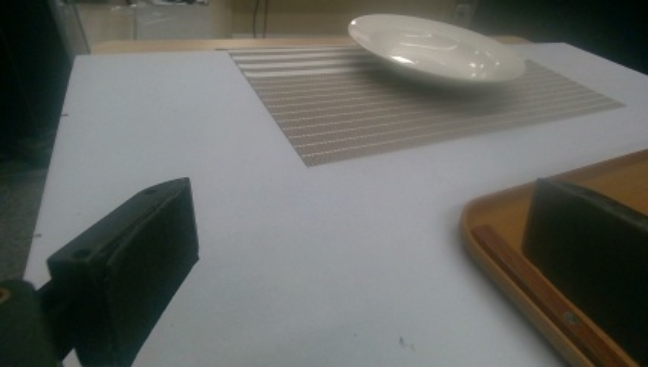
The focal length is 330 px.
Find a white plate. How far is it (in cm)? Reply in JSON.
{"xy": [430, 49], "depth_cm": 45.7}
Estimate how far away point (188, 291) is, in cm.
15.7
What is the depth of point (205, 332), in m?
0.144
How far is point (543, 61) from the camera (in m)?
0.525
